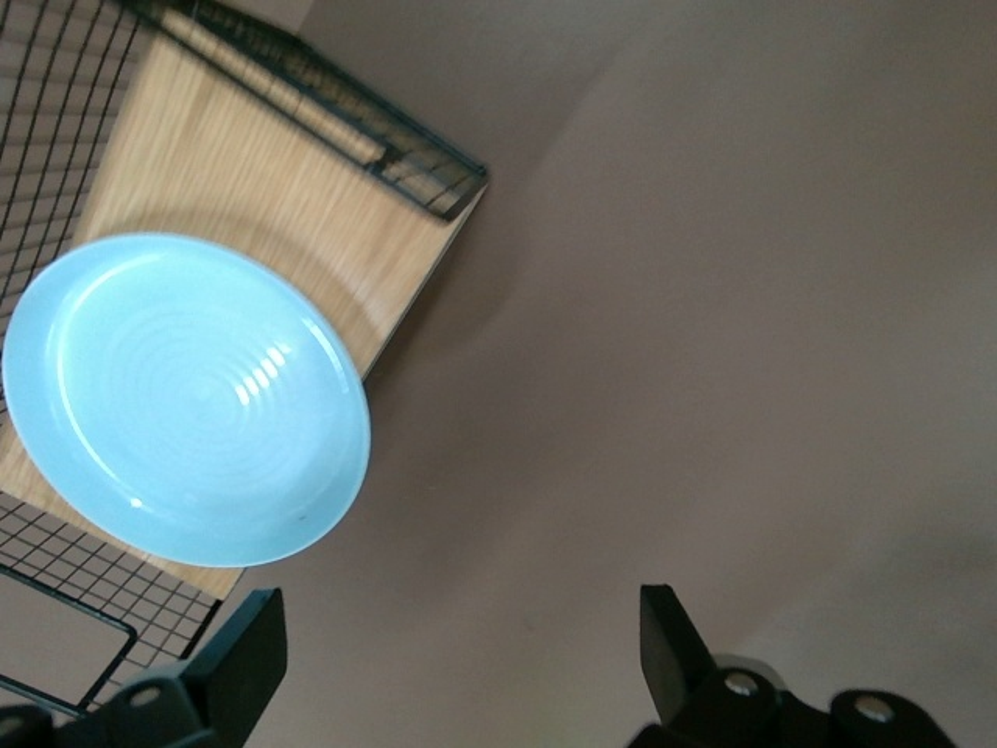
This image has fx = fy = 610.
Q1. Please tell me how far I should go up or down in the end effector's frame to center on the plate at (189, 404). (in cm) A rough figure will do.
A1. up by 3 cm

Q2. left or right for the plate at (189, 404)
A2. left

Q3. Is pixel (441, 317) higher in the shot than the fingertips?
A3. yes

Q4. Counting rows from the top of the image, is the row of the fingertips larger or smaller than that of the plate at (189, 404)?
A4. larger

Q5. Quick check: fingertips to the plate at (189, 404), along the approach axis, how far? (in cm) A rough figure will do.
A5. 15 cm

